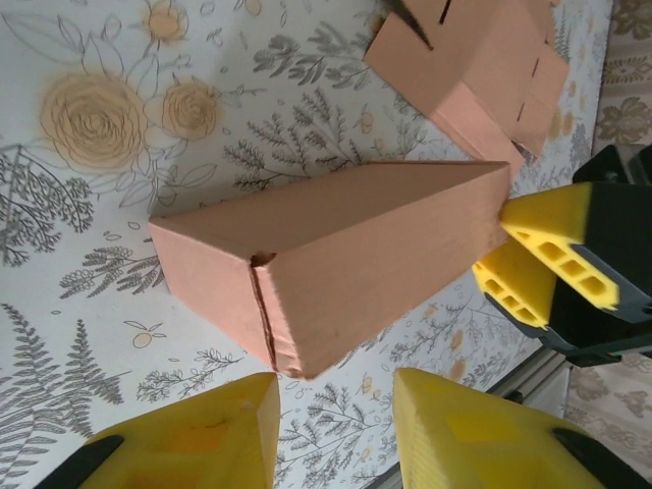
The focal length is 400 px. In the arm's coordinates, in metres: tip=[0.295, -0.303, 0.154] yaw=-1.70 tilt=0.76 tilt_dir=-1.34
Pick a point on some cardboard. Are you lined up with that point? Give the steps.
Cardboard: pixel (302, 269)
Spot straight below the gripper: (238, 329)
Gap right in the image ≈ 0.013 m
Gap up in the image ≈ 0.021 m
Image right, in the arm's axes = (cos(yaw), sin(yaw)) = (cos(-1.70), sin(-1.70)) = (-0.129, -0.992)
Image up, in the arm's axes = (-sin(yaw), cos(yaw)) = (0.992, -0.129)
Move = gap right × image right + gap up × image up = 0.013 × (-0.129, -0.992) + 0.021 × (0.992, -0.129) = (0.019, -0.016) m
Goal = tip + move = (0.295, -0.303) + (0.019, -0.016) = (0.314, -0.319) m
Distance to move = √(0.019² + (-0.016)²) = 0.025 m
Lined up (within 0.02 m)? 0.025 ≥ 0.02, so no
